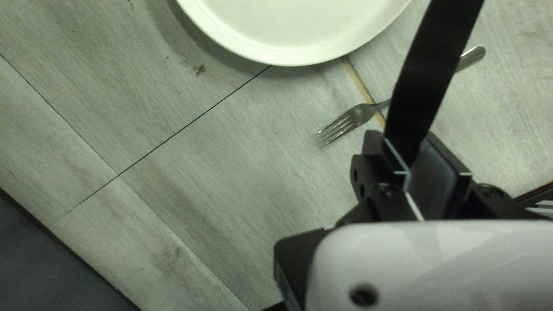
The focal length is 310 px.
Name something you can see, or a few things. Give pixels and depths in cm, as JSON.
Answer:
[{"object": "plate", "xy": [300, 26], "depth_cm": 30.8}, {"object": "fork", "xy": [361, 113], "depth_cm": 34.2}]

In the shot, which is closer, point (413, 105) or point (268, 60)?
point (413, 105)

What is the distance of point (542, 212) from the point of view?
33.9 centimetres

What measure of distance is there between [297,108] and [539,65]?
0.800 feet

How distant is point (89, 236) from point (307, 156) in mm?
344

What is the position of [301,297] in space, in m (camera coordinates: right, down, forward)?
(0.008, 0.039, 0.086)

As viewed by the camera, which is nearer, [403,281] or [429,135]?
[403,281]

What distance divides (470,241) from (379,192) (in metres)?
0.040

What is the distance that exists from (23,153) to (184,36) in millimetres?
276

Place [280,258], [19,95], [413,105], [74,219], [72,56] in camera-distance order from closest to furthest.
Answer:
[280,258]
[413,105]
[72,56]
[19,95]
[74,219]

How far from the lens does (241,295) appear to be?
1.563 feet

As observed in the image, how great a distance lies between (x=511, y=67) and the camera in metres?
0.311

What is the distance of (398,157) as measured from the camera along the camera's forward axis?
129mm

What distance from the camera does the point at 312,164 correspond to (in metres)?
0.375

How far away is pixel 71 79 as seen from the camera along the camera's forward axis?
35.7 cm

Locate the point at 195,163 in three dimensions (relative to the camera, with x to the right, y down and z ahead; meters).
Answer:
(-0.098, 0.011, 0.387)

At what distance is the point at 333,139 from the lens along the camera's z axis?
0.358 m

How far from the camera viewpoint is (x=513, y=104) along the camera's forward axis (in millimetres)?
326
